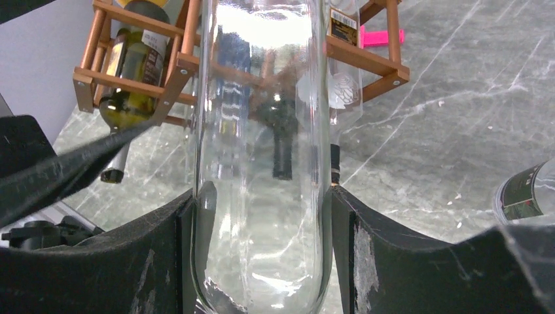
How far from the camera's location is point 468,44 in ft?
1.513

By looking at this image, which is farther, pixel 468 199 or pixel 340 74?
pixel 468 199

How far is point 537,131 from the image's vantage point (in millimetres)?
400

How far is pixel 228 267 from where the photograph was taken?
0.376 ft

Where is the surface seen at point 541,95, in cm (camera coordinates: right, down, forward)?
(37.9, -8.9, 41.1)

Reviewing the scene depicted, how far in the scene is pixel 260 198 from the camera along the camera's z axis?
119 mm

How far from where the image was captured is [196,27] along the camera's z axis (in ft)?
1.114

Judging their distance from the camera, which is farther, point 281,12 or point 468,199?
point 468,199

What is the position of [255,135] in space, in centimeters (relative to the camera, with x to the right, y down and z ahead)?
(-1.2, -0.8, 12.1)

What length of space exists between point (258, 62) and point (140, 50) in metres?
0.385

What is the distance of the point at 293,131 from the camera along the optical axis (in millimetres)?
125

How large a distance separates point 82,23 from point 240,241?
79.8cm

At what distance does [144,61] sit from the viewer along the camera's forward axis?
430 mm

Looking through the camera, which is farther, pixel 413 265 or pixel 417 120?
pixel 417 120

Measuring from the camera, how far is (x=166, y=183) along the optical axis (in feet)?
1.819

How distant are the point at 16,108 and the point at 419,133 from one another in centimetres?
81.9

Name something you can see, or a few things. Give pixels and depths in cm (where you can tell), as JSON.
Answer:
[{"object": "dark labelled bottle", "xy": [523, 197], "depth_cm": 30.9}, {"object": "rack", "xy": [131, 72], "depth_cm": 41.9}, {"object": "clear glass wine bottle", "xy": [262, 130]}]

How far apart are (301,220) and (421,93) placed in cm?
42.4
